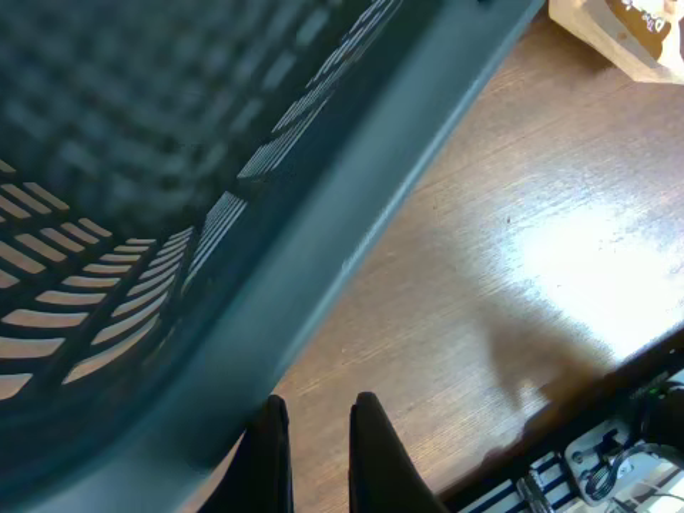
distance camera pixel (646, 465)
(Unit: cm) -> 40.9 centimeters
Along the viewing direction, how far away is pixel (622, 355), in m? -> 0.424 meters
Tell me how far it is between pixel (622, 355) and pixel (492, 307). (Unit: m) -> 0.143 meters
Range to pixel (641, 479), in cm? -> 41.2 centimeters
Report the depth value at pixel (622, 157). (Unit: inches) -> 15.9 inches
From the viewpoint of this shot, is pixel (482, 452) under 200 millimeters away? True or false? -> false
